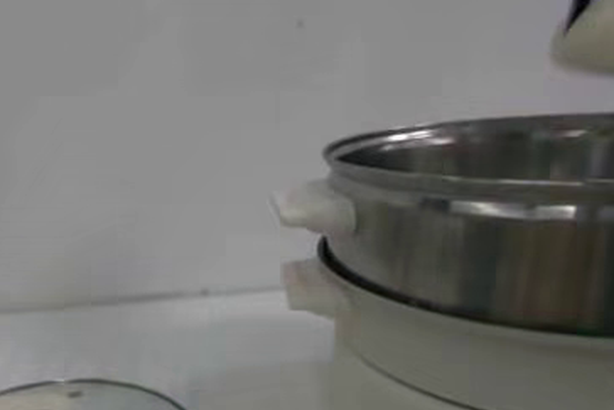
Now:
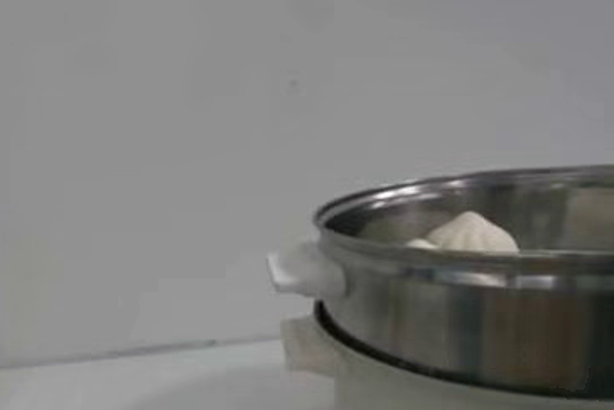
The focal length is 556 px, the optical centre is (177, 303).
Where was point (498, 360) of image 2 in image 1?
[516, 296]
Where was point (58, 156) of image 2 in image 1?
[50, 91]
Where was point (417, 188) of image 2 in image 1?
[430, 132]
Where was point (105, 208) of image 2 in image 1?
[98, 149]
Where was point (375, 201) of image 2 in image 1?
[385, 144]
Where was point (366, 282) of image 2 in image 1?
[377, 216]
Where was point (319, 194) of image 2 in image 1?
[321, 142]
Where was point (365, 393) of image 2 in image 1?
[370, 335]
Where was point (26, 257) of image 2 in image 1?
[14, 198]
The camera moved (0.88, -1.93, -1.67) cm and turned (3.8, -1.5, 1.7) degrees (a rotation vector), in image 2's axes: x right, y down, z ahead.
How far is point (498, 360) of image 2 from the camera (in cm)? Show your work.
Same point in image 1: (516, 296)
Lens distortion: small
With the camera's turn undone = (516, 296) rotated by (-3.8, 1.5, -1.7) degrees = (537, 323)
Disparity in x = 537 - 498 = 39 px
Pixels from centre = 537 - 177 = 360 px
Depth = (focal length * move right - pixels from centre * move ahead) / disparity = (556 * 0.88 - 360 * (-1.67)) / 39 = (489.28 - (-601.2)) / 39 = 1090.48 / 39 = 28.0 cm
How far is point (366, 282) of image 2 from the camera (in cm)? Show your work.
Same point in image 1: (377, 216)
Lens distortion: small
With the camera's turn undone = (377, 216) rotated by (-3.8, 1.5, -1.7) degrees = (390, 247)
Disparity in y = 247 - 282 = -35 px
Pixels from centre = 247 - 303 = -56 px
Depth = (focal length * move down - pixels from centre * move ahead) / disparity = (556 * (-1.93) - (-56) * (-1.67)) / (-35) = (-1073.08 - 93.52) / (-35) = -1166.6 / (-35) = 33.3 cm
